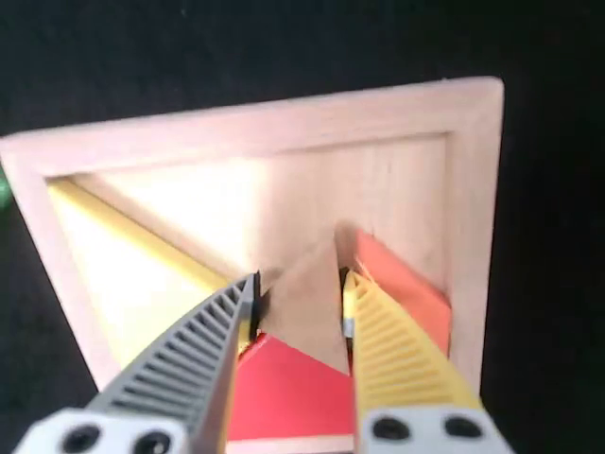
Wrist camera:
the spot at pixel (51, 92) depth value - 112mm
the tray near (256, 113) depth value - 115mm
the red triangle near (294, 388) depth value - 148mm
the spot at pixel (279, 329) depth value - 124mm
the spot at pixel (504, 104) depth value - 116mm
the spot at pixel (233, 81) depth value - 112mm
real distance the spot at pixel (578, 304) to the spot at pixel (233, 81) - 129mm
